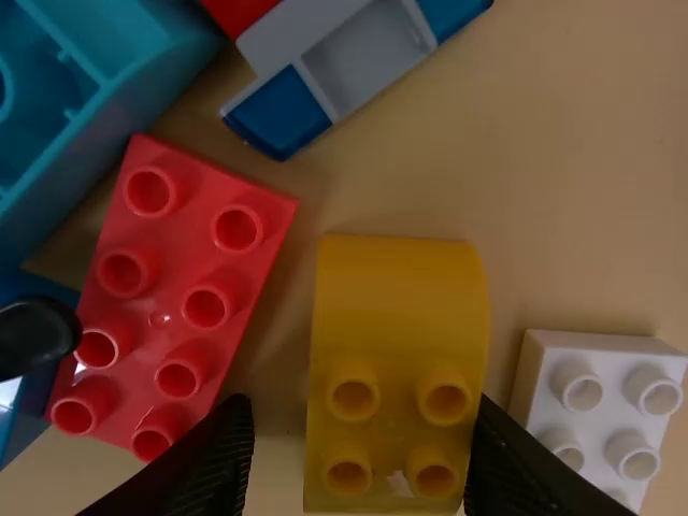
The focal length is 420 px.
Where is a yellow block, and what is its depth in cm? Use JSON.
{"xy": [402, 325], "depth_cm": 7.4}
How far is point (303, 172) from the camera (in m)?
0.087
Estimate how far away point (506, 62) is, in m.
0.083
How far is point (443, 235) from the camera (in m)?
0.091
